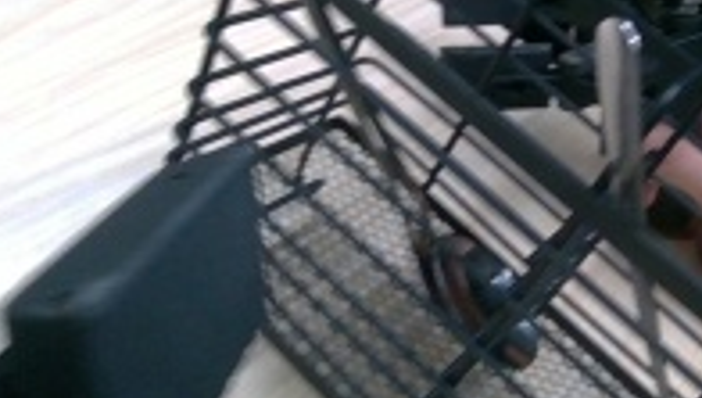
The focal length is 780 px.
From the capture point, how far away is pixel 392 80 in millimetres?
360

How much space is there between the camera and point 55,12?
328mm

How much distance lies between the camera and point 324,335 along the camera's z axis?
25.7 centimetres

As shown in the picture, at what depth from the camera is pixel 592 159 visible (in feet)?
1.160

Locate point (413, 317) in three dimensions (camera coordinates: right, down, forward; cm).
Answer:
(2.2, 3.9, 26.6)

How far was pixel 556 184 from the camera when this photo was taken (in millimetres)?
135

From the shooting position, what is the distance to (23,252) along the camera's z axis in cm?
25.0

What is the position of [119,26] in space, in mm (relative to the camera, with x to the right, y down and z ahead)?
(-91, -70, 334)

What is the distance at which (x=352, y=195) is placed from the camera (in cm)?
30.2

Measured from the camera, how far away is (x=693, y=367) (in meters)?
0.285

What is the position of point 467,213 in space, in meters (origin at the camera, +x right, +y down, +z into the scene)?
(0.047, 0.006, 0.310)

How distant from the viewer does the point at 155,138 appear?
0.298 metres
